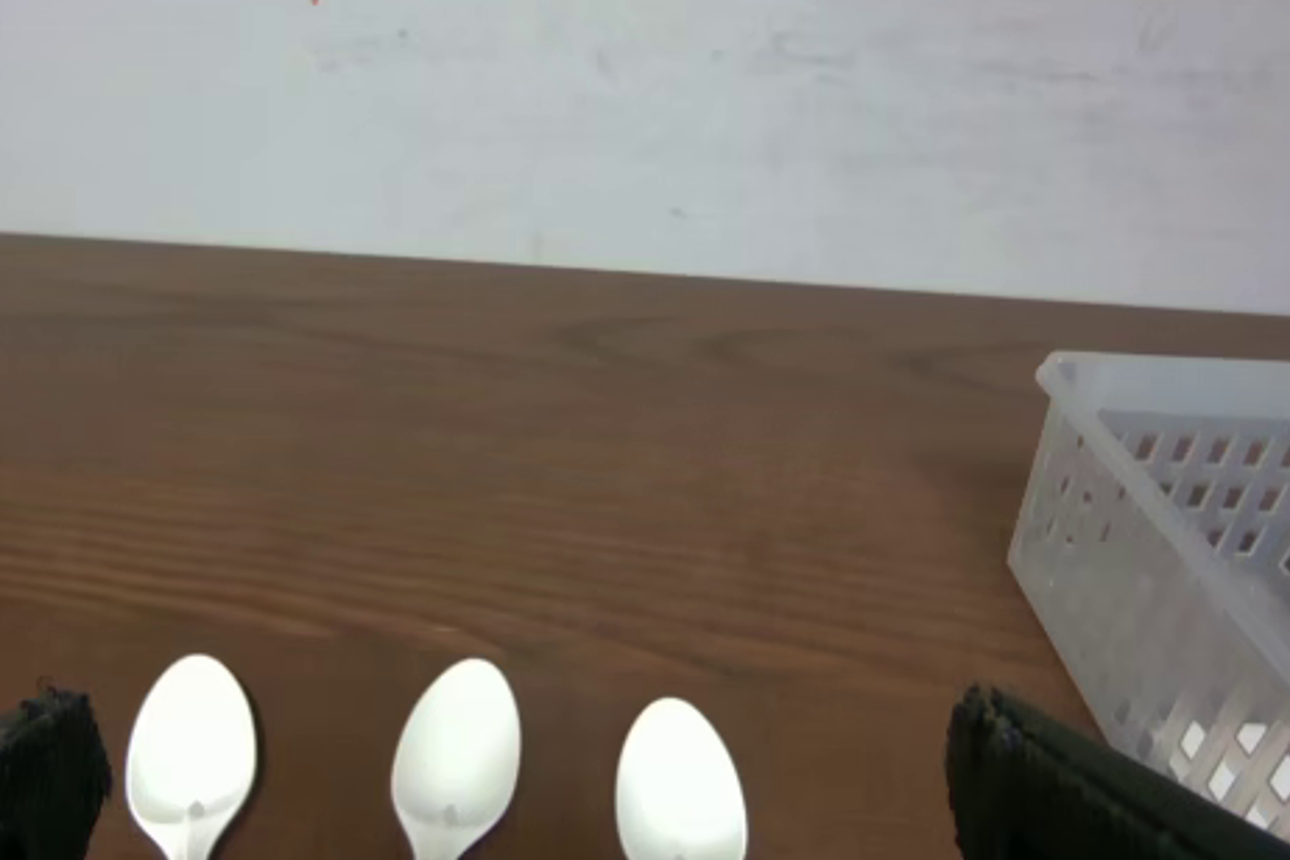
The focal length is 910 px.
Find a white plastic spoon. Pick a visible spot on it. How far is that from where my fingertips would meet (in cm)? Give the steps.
Where the fingertips would meet: at (506, 741), depth ≈ 9.5 cm
White plastic spoon: at (679, 797), depth ≈ 26.5 cm
Ahead = object depth - fingertip depth = 26.5 - 9.5 = 17.0 cm
Right of the fingertips ≈ 4.9 cm
Down from the fingertips ≈ 7.7 cm
Distance = √(ahead² + right² + down²) = √(17.0² + 4.9² + 7.7²) = 19.3 cm
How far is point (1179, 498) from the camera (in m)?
0.35
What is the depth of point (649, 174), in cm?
56.5
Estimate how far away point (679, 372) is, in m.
0.49
